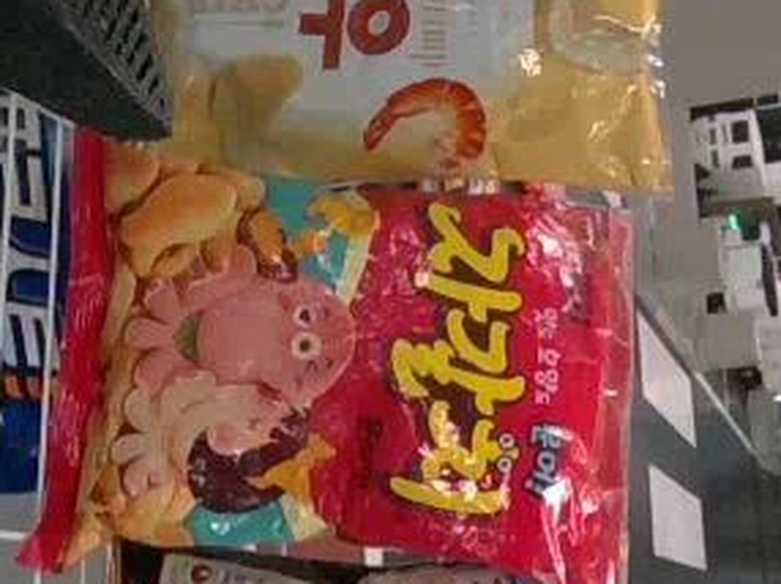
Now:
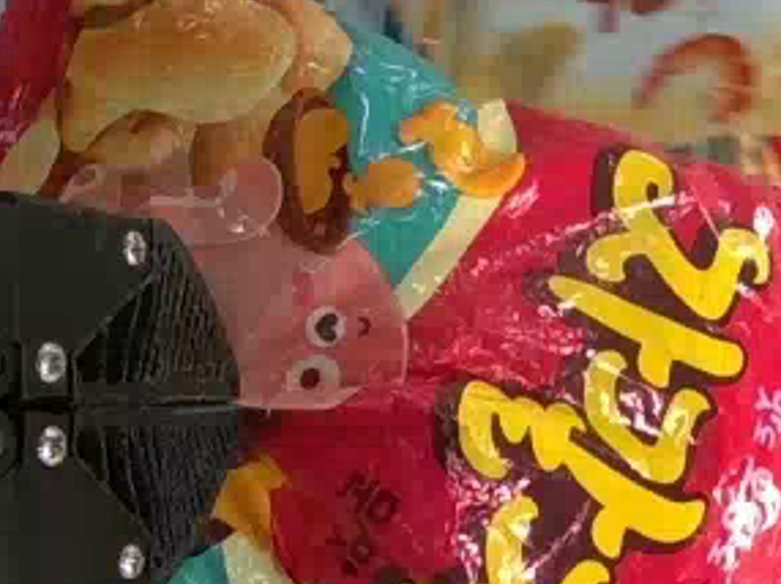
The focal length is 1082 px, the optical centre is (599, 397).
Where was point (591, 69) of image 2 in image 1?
[315, 107]
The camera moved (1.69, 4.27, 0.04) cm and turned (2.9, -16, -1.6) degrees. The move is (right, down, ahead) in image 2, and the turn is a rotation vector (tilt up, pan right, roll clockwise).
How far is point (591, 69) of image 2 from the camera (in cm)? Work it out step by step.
In image 1: (315, 107)
Lens distortion: small
With the camera's turn undone = (315, 107) rotated by (-2.9, 16, 1.6) degrees = (632, 170)
Shift in y = 170 − 69 = 101 px
Pixels from centre = 170 − 397 = -227 px
Depth = (focal length × move down − pixels from centre × move ahead) ÷ shift = (1082 × 4.27 − (-227) × 0.04) ÷ 101 = (4620.14 − (-9.08)) ÷ 101 = 4629.22 ÷ 101 = 45.8 cm
